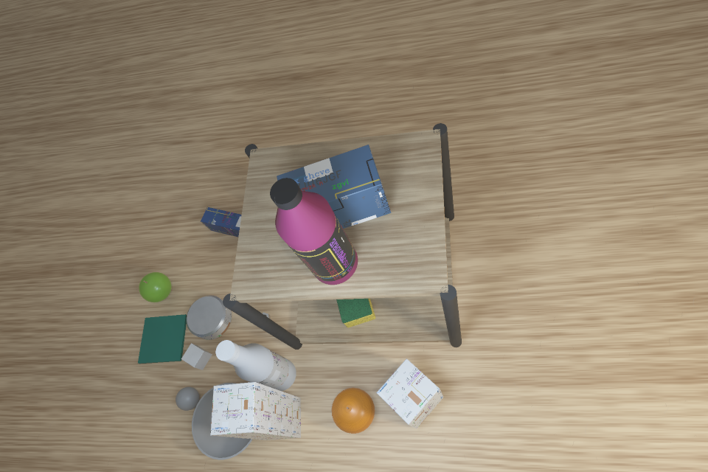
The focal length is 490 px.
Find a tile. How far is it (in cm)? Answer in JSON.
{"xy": [163, 339], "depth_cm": 99.4}
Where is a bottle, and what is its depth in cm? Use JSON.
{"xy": [258, 364], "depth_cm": 77.0}
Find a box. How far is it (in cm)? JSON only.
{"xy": [254, 412], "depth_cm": 69.0}
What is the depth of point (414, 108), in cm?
110.1
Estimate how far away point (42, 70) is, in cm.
145.6
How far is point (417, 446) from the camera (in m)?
0.816
